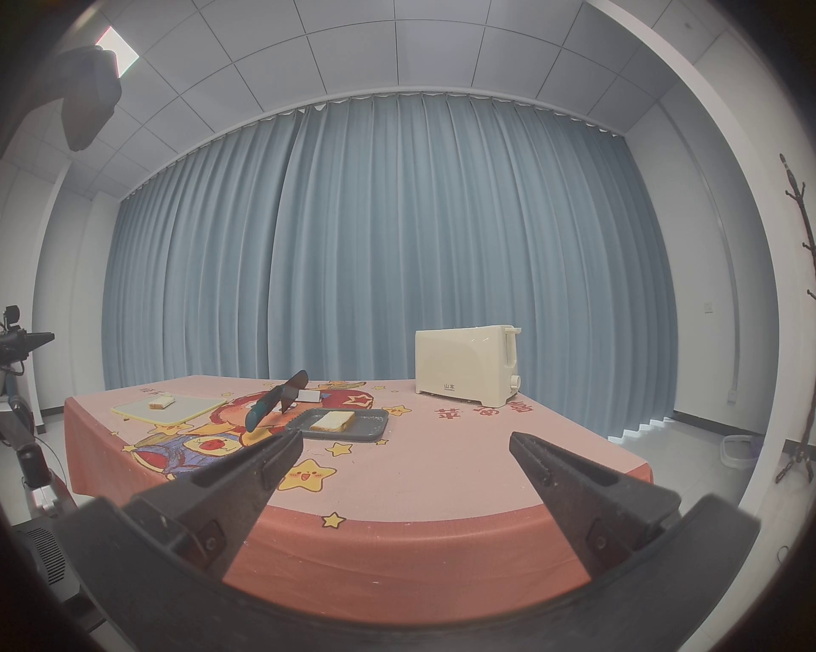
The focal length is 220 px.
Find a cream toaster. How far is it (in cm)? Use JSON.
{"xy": [460, 363], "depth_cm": 45.2}
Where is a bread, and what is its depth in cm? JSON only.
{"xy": [335, 422], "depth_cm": 33.3}
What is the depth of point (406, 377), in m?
1.212
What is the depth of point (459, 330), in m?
0.462
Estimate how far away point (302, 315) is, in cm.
122.1
